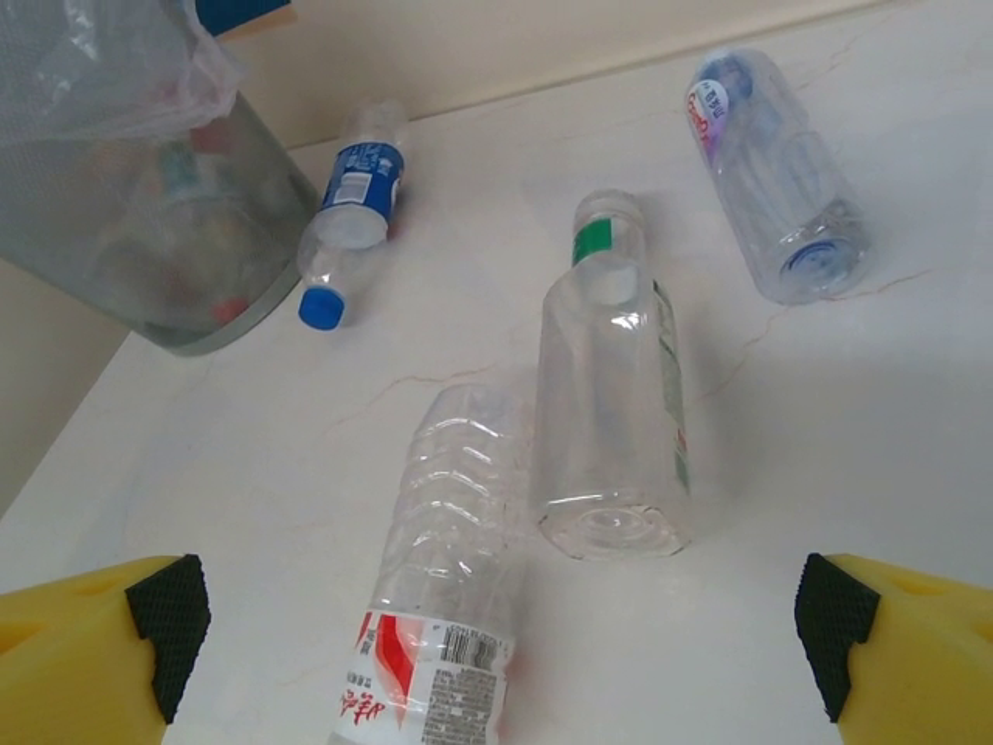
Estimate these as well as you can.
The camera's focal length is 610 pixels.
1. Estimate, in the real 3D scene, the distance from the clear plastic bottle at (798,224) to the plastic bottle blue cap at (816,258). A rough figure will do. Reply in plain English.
Roughly 23 mm in a straight line.
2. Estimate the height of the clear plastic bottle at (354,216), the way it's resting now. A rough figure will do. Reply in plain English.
I'd say 54 mm.
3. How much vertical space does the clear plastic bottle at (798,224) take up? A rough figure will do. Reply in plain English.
It's 53 mm tall.
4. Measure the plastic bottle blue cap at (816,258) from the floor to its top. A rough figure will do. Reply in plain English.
I'd say 36 mm.
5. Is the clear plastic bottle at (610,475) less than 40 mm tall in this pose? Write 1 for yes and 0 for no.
0
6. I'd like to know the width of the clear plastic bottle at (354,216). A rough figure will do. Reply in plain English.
Probably around 53 mm.
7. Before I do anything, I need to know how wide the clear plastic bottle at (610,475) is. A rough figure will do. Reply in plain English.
That'd be about 63 mm.
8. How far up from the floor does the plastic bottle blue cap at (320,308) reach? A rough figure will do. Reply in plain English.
It stands 43 mm high.
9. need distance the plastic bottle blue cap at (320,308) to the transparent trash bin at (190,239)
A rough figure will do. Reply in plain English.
123 mm or so.
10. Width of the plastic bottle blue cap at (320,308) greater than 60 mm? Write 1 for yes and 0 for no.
0
